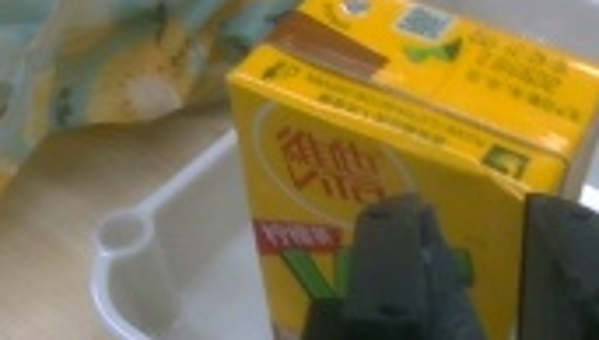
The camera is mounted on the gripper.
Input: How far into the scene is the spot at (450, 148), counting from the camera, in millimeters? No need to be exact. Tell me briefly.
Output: Relative to the camera, the spot at (450, 148) sits at a depth of 132 millimeters.
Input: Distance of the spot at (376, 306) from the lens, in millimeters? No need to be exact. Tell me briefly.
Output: The z-distance from the camera to the spot at (376, 306) is 78 millimeters.
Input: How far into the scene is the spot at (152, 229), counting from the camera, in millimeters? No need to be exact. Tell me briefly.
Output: Relative to the camera, the spot at (152, 229) sits at a depth of 220 millimeters.
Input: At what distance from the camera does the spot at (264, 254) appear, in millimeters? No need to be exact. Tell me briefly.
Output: Relative to the camera, the spot at (264, 254) sits at a depth of 185 millimeters.
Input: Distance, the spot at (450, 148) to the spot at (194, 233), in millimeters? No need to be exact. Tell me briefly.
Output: As the crow flies, the spot at (450, 148) to the spot at (194, 233) is 127 millimeters.
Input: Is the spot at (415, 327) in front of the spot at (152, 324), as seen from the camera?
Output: yes
